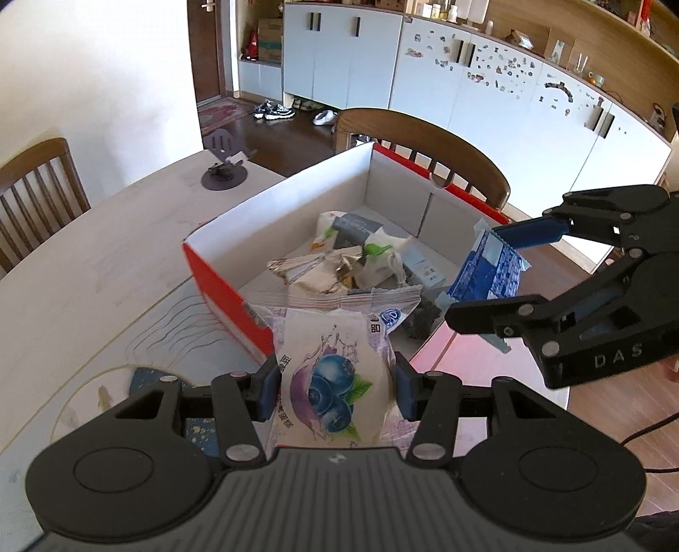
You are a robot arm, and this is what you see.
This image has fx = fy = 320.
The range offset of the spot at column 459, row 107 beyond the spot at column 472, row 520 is 148.5 centimeters.
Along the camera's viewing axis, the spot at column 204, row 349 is 31.6 centimeters out.
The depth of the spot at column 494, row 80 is 128.2 centimeters.
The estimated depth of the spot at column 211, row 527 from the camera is 3.8 centimeters.
